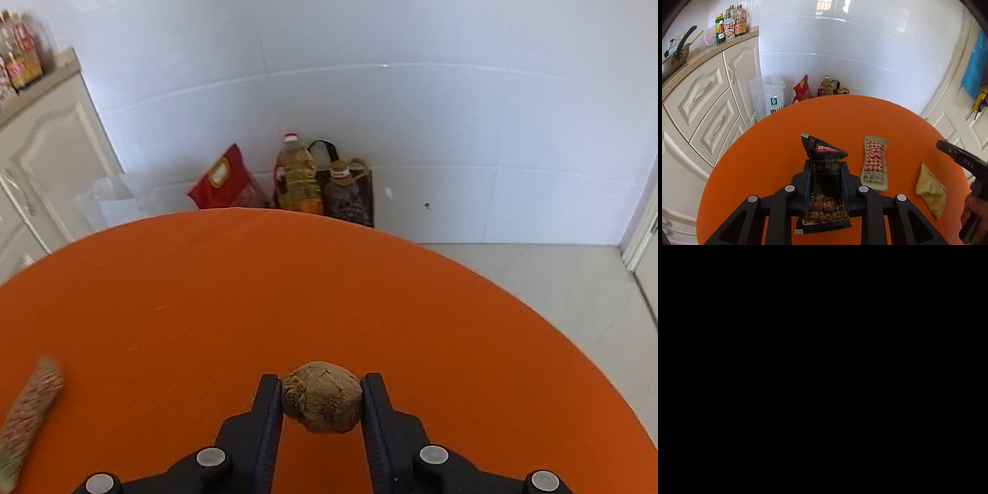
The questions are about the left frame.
The true width of the brown crumpled ball located at x=322, y=398 is 1 inch.
The brown crumpled ball located at x=322, y=398 lies at roughly 4 inches from the camera.
